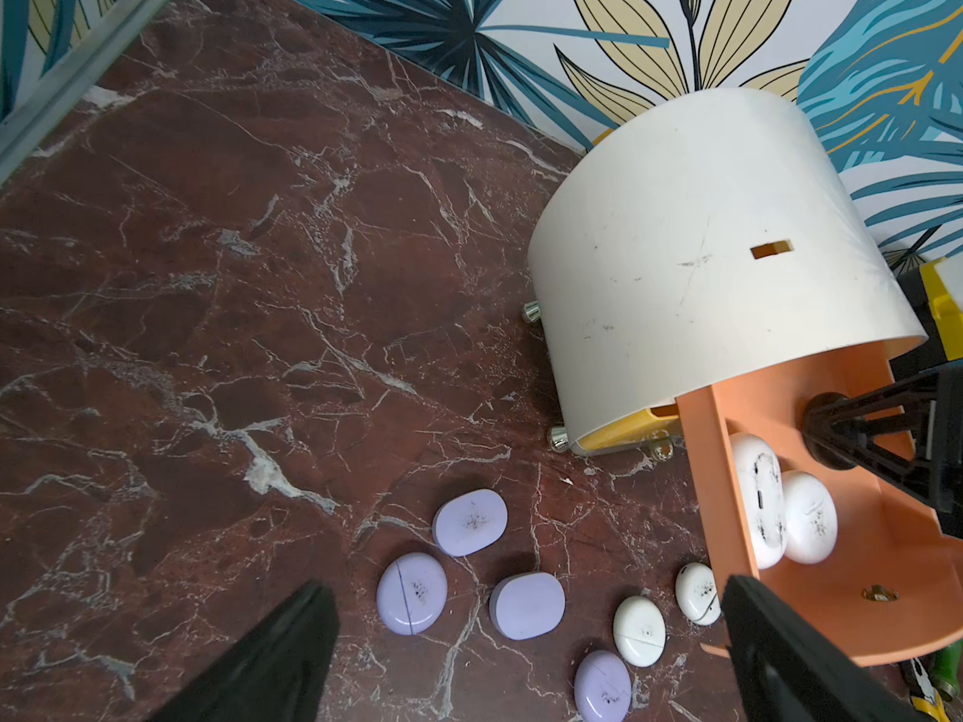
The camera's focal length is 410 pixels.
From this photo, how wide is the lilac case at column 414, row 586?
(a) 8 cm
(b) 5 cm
b
